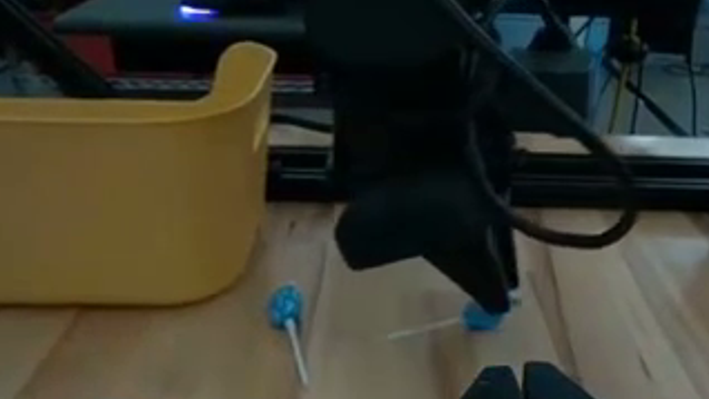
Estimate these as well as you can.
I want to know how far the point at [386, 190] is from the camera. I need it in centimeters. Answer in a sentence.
The range from the camera to the point at [386, 190] is 31.7 cm.
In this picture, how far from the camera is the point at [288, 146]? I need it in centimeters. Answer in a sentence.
The range from the camera to the point at [288, 146] is 61.8 cm.
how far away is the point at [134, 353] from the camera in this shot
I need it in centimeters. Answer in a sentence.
The point at [134, 353] is at a depth of 39.4 cm.
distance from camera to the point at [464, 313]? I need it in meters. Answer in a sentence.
The estimated depth of the point at [464, 313] from the camera is 0.416 m.
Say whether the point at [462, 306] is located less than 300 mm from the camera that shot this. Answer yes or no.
no
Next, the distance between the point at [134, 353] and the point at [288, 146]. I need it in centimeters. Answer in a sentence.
The distance of the point at [134, 353] from the point at [288, 146] is about 26.4 cm.
